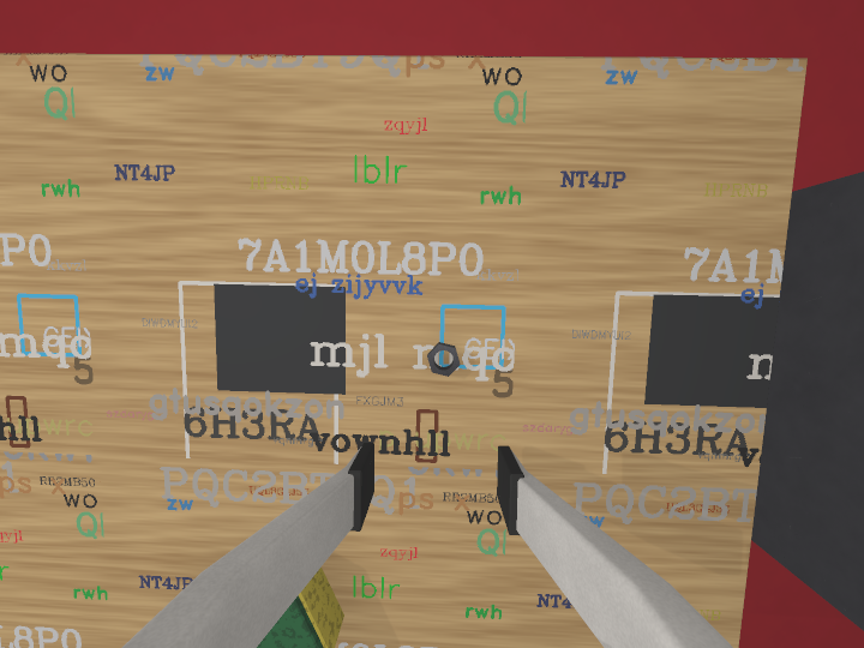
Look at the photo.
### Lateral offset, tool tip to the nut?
0.002 m to the right.

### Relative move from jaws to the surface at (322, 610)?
0.076 m to the left, 0.128 m down and 0.067 m forward.

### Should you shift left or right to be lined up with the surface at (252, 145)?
Left.

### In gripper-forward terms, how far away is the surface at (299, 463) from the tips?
0.084 m.

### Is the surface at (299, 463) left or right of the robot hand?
Left.

